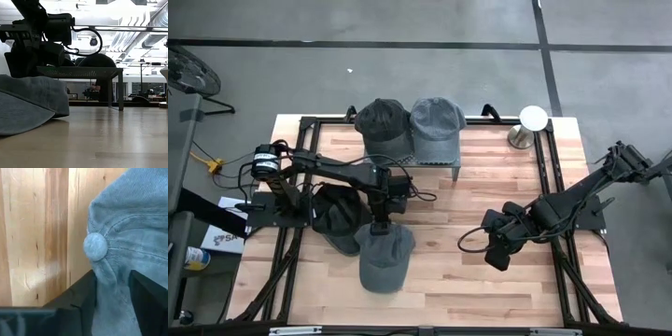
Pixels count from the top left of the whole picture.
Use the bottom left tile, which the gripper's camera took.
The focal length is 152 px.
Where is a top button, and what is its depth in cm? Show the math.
Pixel: (94, 246)
Opposite edges: (89, 234), (101, 258)
Span in the image = √((101 - 89)² + (258 - 234)²) = 27 px
Real span ≈ 1.8 cm
Distance from the camera = focal length × real span / span in the image = 152 × 1.8 / 27 = 10.1 cm
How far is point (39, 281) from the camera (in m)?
0.128
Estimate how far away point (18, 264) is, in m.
0.118
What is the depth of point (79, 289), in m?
0.075
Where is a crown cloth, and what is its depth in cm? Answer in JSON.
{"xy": [113, 290], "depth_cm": 10.0}
